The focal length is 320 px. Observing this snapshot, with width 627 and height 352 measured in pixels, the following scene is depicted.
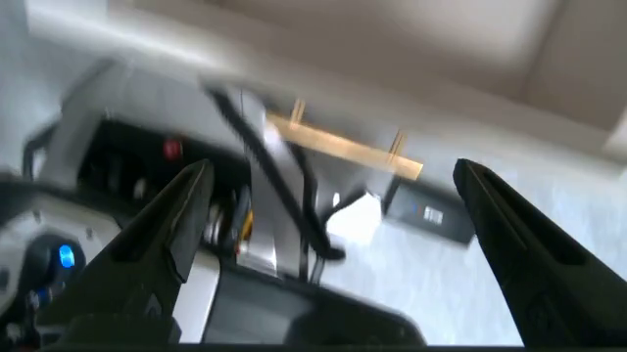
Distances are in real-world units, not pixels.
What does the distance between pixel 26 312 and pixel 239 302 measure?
0.701ft

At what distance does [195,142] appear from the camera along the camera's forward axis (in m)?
0.488

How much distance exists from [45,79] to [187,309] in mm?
835

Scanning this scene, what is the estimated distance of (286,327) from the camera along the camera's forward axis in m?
0.304

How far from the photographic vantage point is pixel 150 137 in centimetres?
48.8

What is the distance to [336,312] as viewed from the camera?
0.987 feet

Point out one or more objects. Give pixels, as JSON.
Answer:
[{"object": "gold bar handle", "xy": [343, 147]}]

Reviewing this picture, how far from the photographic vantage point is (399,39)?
35.6 cm

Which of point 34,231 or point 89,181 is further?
point 89,181

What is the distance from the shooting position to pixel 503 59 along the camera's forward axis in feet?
1.153

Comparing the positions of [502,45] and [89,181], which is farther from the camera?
[89,181]

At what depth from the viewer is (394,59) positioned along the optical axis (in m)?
0.362

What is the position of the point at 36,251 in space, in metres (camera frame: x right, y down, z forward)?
(-0.270, 0.075, 0.313)

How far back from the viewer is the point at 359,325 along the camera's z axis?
11.83 inches

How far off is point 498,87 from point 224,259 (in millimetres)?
343

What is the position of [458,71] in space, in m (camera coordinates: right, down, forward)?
(0.164, -0.117, 0.359)

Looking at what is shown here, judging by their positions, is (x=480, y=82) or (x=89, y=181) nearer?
(x=480, y=82)

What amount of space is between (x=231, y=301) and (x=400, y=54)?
0.316 meters
